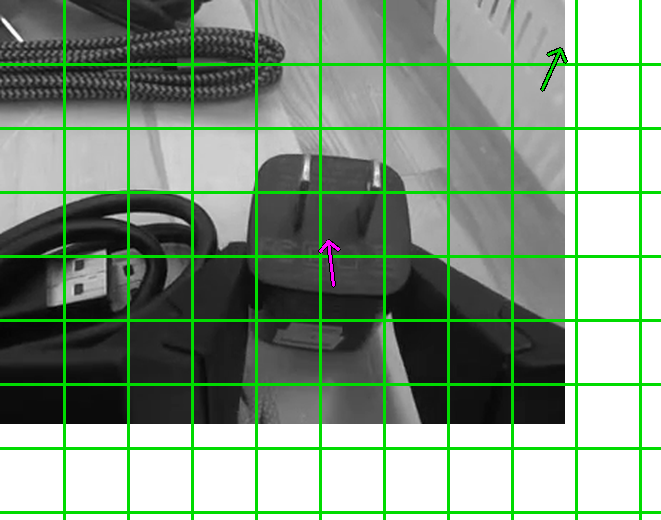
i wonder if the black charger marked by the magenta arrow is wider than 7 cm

nope

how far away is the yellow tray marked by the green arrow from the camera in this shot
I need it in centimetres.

About 12.7 cm from the camera.

